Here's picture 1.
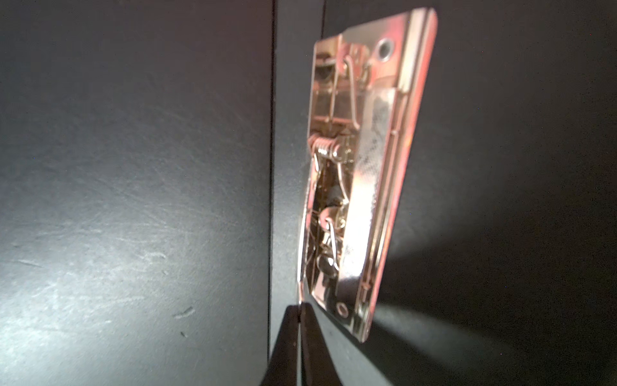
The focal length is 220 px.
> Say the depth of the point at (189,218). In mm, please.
roughly 101 millimetres
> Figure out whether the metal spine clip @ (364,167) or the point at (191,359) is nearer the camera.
the metal spine clip @ (364,167)
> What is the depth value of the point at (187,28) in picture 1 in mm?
roughly 77 millimetres
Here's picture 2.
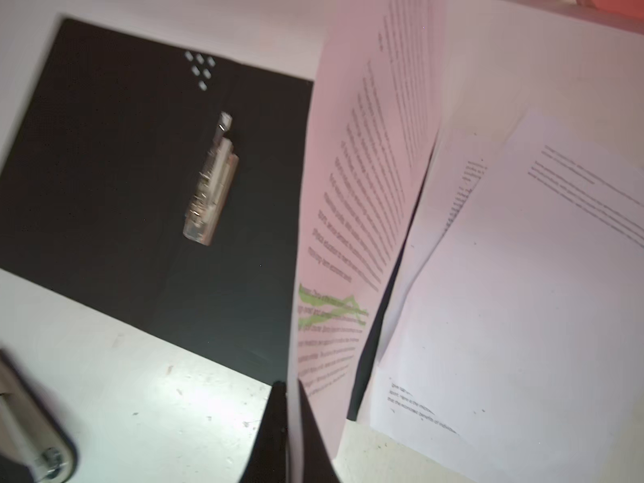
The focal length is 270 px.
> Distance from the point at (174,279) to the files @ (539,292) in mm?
roughly 371 millimetres
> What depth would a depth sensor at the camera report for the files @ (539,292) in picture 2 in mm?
roughly 293 millimetres
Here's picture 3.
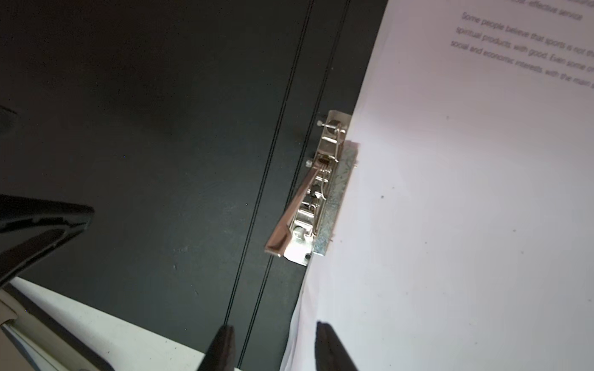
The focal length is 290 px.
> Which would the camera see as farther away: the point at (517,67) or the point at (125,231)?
the point at (125,231)
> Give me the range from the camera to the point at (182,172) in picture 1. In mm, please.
roughly 93 millimetres
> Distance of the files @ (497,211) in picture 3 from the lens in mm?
roughly 185 millimetres
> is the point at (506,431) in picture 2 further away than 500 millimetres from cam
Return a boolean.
false
